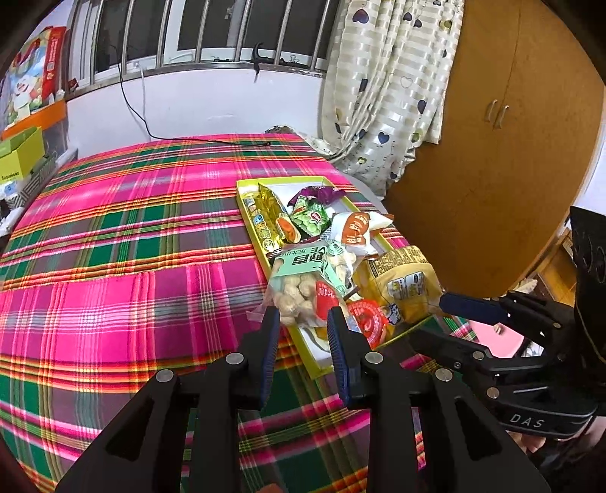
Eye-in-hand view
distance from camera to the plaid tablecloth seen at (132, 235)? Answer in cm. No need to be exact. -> 26 cm
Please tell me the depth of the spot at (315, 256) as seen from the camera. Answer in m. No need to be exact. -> 0.18 m
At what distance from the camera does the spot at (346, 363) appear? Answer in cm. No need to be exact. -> 8 cm
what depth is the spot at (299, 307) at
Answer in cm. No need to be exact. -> 17 cm
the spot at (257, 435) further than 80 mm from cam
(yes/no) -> yes
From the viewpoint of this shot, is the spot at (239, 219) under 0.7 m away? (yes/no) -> yes
